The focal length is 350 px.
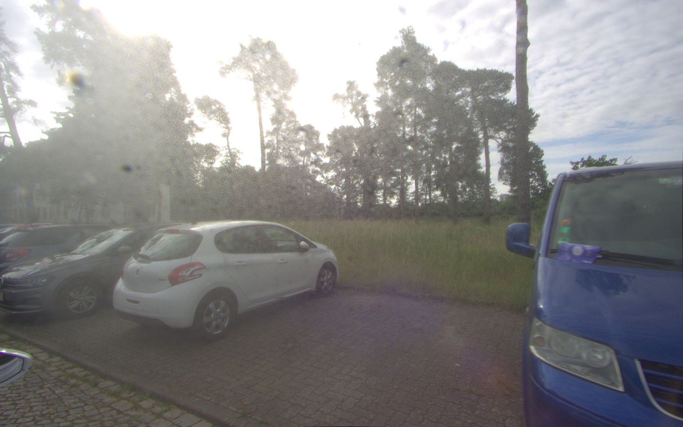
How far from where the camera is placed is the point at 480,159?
135 ft

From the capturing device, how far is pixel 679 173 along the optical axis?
7.74 feet

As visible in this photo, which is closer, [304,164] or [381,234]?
[381,234]

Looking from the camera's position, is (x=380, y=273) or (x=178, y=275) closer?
(x=178, y=275)

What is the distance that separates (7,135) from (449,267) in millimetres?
38578

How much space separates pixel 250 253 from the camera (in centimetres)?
508

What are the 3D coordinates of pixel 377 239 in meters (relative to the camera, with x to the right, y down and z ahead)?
(1.16, 0.61, 11.53)

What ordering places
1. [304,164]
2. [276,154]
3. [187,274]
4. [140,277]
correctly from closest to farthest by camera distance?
[187,274] < [140,277] < [304,164] < [276,154]

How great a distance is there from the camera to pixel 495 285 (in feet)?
21.5

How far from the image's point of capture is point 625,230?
10.1ft

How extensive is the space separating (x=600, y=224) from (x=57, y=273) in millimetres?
7242

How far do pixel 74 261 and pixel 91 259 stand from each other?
232 mm

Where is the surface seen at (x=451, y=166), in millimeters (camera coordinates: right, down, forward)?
(14011, -6533, 44632)

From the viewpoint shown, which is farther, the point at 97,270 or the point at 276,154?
the point at 276,154

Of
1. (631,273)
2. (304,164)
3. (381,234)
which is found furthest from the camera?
(304,164)

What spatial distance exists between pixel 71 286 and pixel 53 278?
0.26 metres

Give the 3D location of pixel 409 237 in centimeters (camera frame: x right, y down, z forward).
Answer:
(217, 53, 1117)

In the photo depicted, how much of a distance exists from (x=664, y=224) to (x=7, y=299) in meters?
9.50

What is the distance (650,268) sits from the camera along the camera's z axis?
1897mm

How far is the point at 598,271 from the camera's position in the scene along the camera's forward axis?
195cm

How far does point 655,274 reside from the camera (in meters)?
1.76

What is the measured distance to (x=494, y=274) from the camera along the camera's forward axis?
748 centimetres

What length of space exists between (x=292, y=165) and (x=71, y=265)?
60.8m
